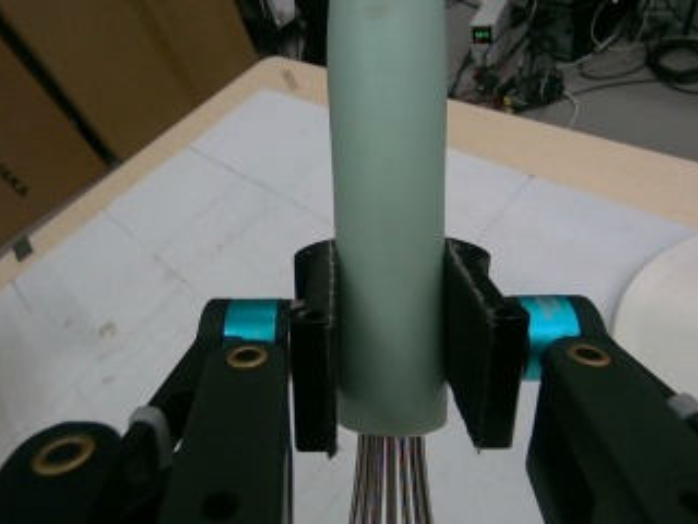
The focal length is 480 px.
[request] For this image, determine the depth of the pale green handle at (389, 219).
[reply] 9.0 cm, roughly.
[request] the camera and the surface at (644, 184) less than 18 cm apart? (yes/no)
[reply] no
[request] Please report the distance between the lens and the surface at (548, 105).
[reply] It's about 146.4 cm away.
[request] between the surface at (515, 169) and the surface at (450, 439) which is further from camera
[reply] The surface at (515, 169) lies farther out.
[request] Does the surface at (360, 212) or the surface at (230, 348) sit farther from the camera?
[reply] It would be the surface at (360, 212).
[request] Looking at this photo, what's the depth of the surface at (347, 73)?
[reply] 9.0 cm.
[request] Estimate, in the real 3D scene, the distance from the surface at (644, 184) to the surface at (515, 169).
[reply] About 10.1 cm.
